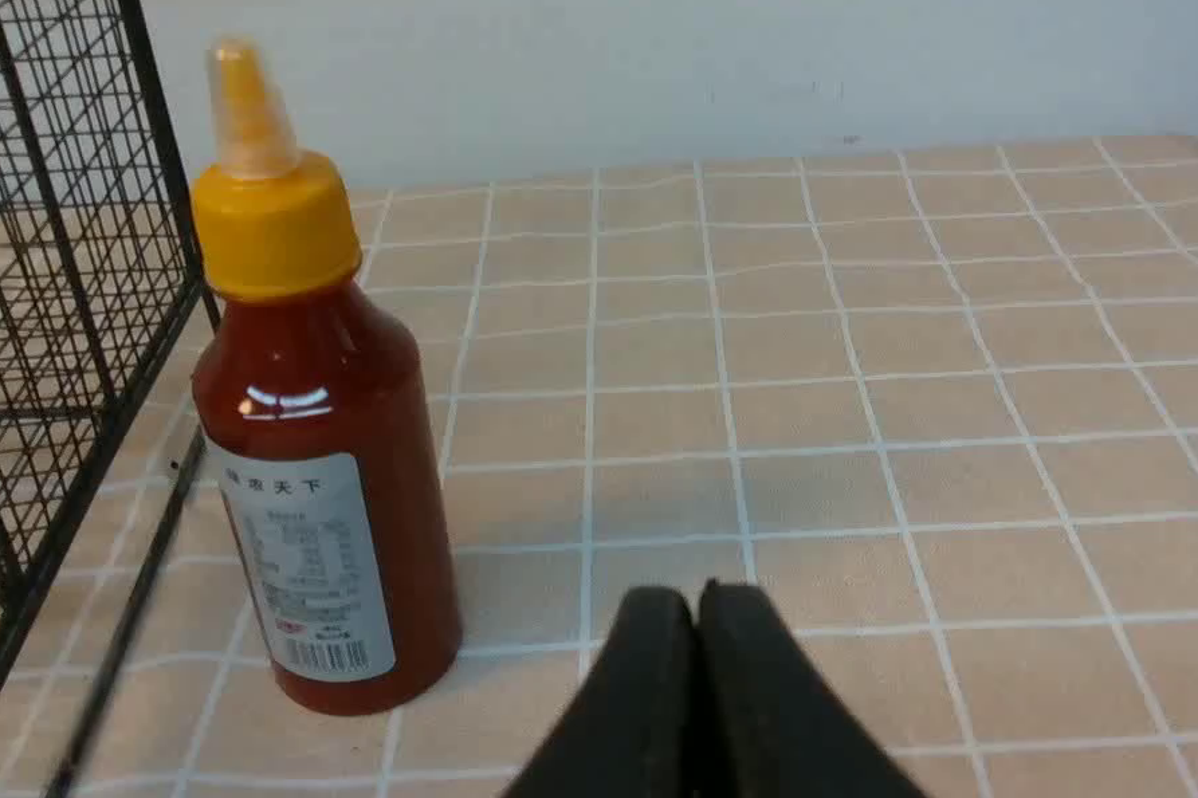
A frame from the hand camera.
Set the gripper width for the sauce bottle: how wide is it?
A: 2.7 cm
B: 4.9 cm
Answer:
B: 4.9 cm
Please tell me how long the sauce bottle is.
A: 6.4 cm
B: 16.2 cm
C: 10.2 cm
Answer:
B: 16.2 cm
